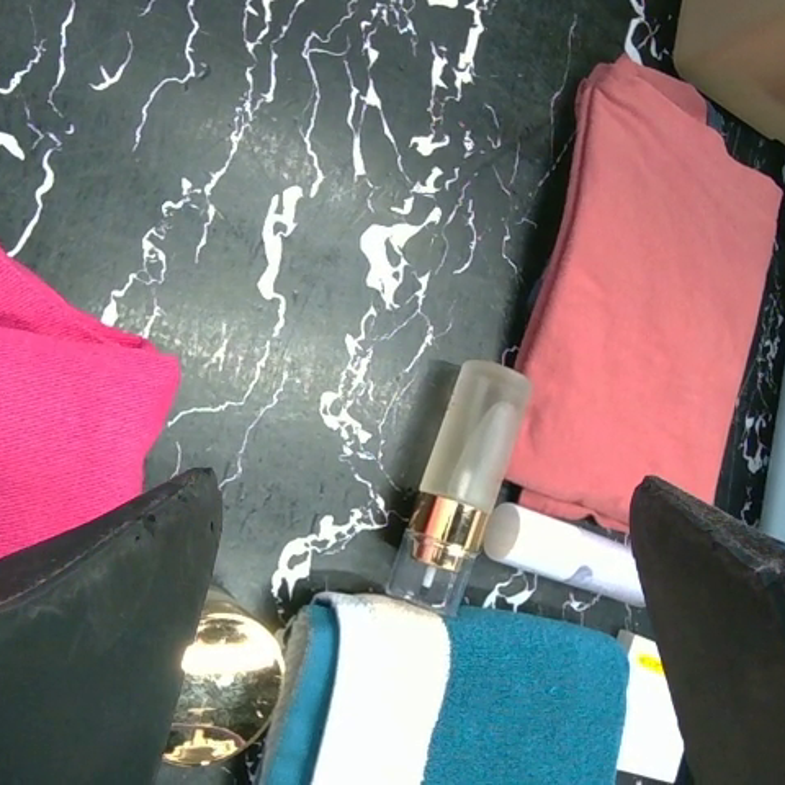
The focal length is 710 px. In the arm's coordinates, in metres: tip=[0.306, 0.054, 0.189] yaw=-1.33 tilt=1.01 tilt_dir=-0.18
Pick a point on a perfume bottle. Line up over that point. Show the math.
Perfume bottle: pixel (458, 489)
Going straight down, the gripper lands at: (202, 442)
Offset right in the image: about 0.108 m
Offset up in the image: about -0.023 m
Image right, in the arm's axes = (cos(yaw), sin(yaw)) = (cos(-1.33), sin(-1.33)) = (0.238, -0.971)
Image up, in the arm's axes = (-sin(yaw), cos(yaw)) = (0.971, 0.238)
Move = offset right * image right + offset up * image up = 0.108 * (0.238, -0.971) + (-0.023) * (0.971, 0.238) = (0.003, -0.110) m
New position = tip + move = (0.306, 0.054) + (0.003, -0.110) = (0.309, -0.056) m
Length of the move = sqrt(0.003^2 + (-0.110)^2) = 0.110 m
Lined up before moving (within 0.02 m)? 0.110 >= 0.02, so no
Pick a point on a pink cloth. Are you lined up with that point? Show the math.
Pink cloth: pixel (646, 314)
Going straight down, the gripper lands at: (202, 442)
Offset right in the image: about 0.242 m
Offset up in the image: about 0.066 m
Image right, in the arm's axes = (cos(yaw), sin(yaw)) = (cos(-1.33), sin(-1.33)) = (0.238, -0.971)
Image up, in the arm's axes = (-sin(yaw), cos(yaw)) = (0.971, 0.238)
Move = offset right * image right + offset up * image up = 0.242 * (0.238, -0.971) + 0.066 * (0.971, 0.238) = (0.122, -0.219) m
New position = tip + move = (0.306, 0.054) + (0.122, -0.219) = (0.428, -0.165) m
Length of the move = sqrt(0.122^2 + (-0.219)^2) = 0.251 m
Lined up (within 0.02 m)? 0.251 >= 0.02, so no
